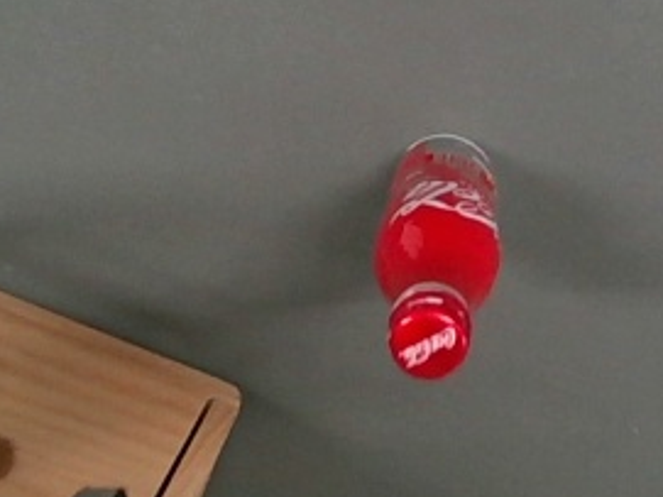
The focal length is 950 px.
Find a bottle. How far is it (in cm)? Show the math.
Position in the image: (436, 253)
Edges: (377, 244), (497, 268)
Span in the image = sqrt((497 - 377)^2 + (268 - 244)^2) = 122 px
True span: about 4.9 cm
Depth = focal length * true span / span in the image = 950 * 4.9 / 122 = 38.2 cm
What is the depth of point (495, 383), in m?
0.524
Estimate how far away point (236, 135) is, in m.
0.482
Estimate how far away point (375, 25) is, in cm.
46.6
